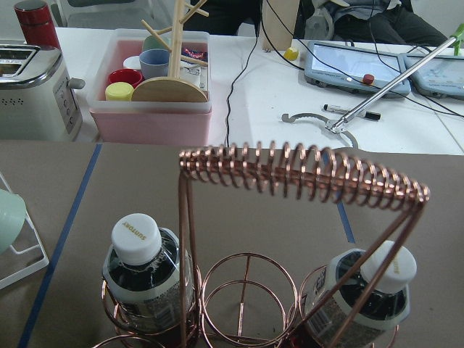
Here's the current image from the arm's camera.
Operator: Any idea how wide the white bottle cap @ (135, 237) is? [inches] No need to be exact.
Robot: Around 1 inch across.
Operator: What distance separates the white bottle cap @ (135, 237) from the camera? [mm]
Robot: I'd say 217 millimeters.
